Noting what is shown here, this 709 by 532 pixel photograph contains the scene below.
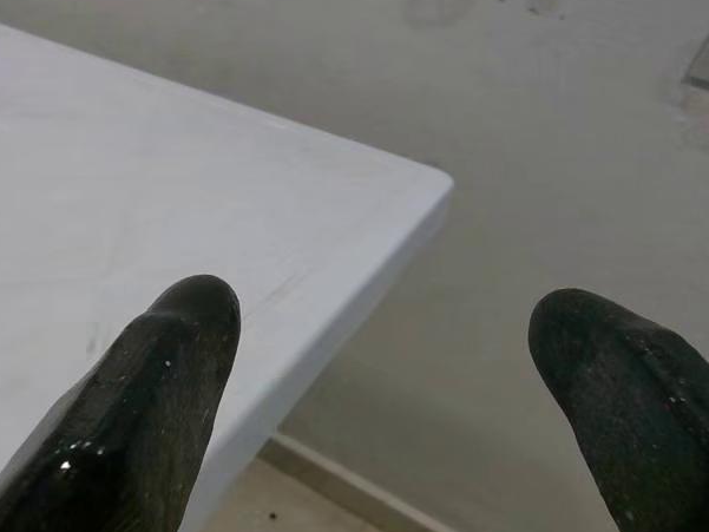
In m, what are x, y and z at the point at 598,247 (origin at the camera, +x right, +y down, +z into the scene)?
(0.267, -0.021, 0.513)

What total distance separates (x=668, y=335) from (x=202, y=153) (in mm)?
364

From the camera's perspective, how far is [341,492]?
0.845 metres

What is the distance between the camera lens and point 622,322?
78mm

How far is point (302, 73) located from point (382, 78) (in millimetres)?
102

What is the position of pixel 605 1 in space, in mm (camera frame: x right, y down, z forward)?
(230, -242, 428)

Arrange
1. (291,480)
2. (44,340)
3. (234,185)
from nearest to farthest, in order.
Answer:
(44,340)
(234,185)
(291,480)

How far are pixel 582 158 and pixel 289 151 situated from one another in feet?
0.985

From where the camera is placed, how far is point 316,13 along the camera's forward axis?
0.533m

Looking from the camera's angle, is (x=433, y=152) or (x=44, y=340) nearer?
(x=44, y=340)

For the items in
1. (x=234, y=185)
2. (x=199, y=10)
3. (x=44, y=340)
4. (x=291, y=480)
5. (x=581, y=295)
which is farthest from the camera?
(x=291, y=480)

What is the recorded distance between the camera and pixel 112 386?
0.062 meters

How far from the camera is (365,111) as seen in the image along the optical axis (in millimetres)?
556

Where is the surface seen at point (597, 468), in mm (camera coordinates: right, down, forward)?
(41, 34, 79)

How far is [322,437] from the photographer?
2.713 ft

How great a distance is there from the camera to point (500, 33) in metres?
0.471

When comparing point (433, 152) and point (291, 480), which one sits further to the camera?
point (291, 480)

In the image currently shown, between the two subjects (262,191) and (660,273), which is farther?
(660,273)

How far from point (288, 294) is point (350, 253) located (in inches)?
2.51

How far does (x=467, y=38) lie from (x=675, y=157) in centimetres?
23.5

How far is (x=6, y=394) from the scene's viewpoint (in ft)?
0.553

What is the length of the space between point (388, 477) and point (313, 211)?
0.623m

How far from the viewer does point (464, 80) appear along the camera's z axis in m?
0.501
